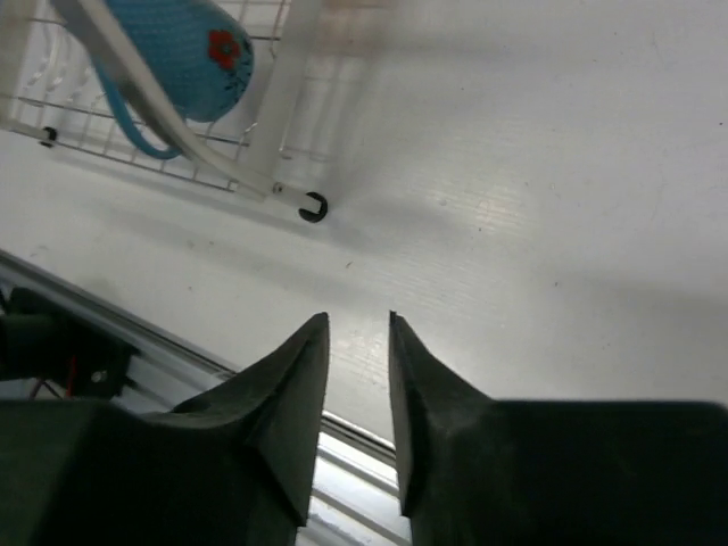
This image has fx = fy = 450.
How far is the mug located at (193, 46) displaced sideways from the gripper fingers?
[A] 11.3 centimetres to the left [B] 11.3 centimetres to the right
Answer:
[A] 11.3 centimetres to the left
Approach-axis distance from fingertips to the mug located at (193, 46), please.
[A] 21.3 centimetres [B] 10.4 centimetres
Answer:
[A] 21.3 centimetres
